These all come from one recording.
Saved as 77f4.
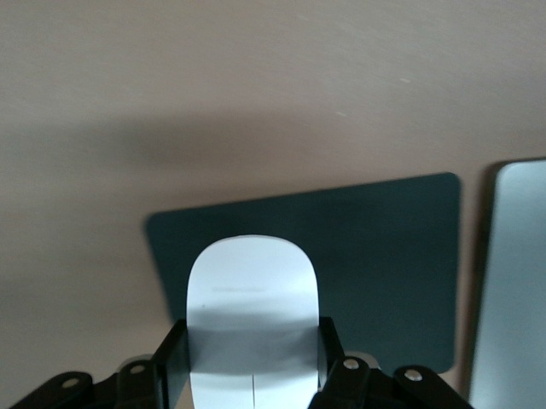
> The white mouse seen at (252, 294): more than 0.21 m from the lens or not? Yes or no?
no
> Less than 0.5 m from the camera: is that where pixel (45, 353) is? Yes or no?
yes
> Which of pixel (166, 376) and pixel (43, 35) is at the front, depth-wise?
pixel (166, 376)
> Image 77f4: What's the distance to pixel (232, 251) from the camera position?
0.145 m
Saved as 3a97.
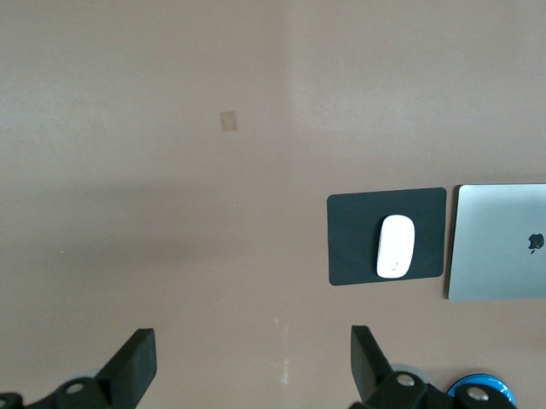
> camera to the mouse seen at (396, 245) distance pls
0.557 m
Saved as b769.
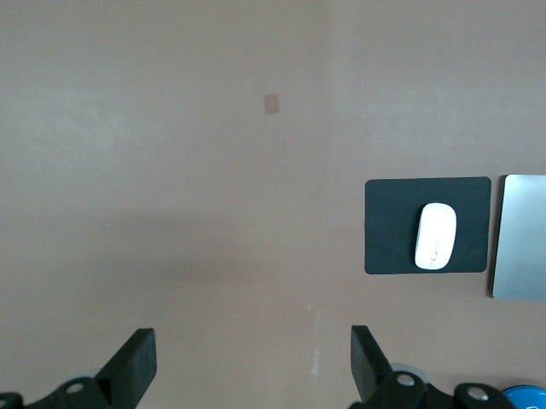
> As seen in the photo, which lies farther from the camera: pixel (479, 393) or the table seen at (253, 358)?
the table seen at (253, 358)
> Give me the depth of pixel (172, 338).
0.596 m
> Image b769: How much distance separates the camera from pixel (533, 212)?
0.542 m
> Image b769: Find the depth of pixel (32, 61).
0.543 m
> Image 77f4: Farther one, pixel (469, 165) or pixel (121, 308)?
pixel (121, 308)
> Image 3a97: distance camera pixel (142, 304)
0.567 m
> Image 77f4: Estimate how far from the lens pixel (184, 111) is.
0.197 m
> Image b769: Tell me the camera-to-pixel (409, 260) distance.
0.563 m
